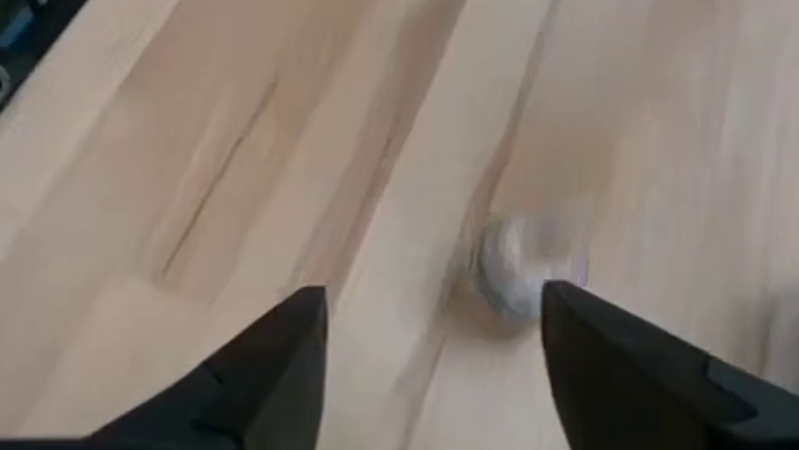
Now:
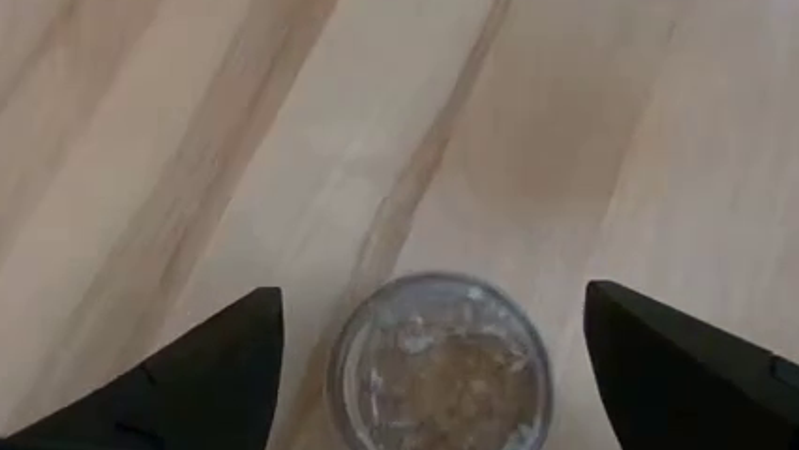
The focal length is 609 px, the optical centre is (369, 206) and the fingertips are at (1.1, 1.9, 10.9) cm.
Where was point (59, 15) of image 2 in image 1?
[268, 88]
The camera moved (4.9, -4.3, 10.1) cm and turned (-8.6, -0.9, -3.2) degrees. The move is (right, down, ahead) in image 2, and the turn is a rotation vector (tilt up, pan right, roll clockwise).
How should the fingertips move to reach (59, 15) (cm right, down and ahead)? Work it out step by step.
In image 1: (268, 88)
Lens distortion: small
With the camera's turn undone = (268, 88) rotated by (8.6, 0.9, 3.2) degrees = (283, -16)
Shift in x = 283 - 59 = 224 px
Pixels from centre = 283 - 369 = -86 px
Depth = (focal length × move right - pixels from centre × move ahead) / shift = (609 × 4.9 - (-86) × 10.1) / 224 = (2984.1 - (-868.6)) / 224 = 3852.7 / 224 = 17.2 cm
Right of the camera = (x - centre x) × depth / focal length = (59 - 369) × 17.2 / 609 = -8.8 cm
Down from the camera = (y - centre y) × depth / focal length = (15 - 206) × 17.2 / 609 = -5.4 cm
From the fingertips = (right, down, depth) - fingertips = (-8.8, -5.4, 17.2) - (1.1, 1.9, 10.9) = (-9.9, -7.3, 6.3) cm
If I closed now, would that point be between the fingertips? no
